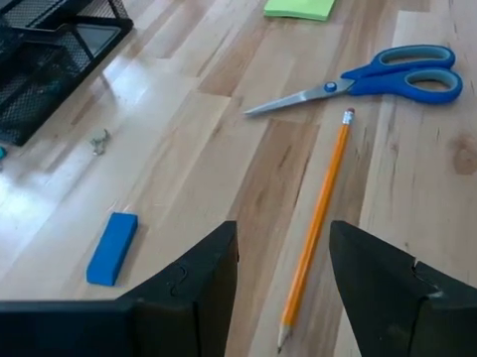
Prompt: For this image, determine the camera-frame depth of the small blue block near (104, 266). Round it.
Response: 21 centimetres

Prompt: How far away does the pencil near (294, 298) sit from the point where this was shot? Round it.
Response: 19 centimetres

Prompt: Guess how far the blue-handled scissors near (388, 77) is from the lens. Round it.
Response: 28 centimetres

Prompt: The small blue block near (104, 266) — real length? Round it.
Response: 5 centimetres

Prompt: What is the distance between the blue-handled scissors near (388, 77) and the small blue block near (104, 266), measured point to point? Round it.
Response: 27 centimetres

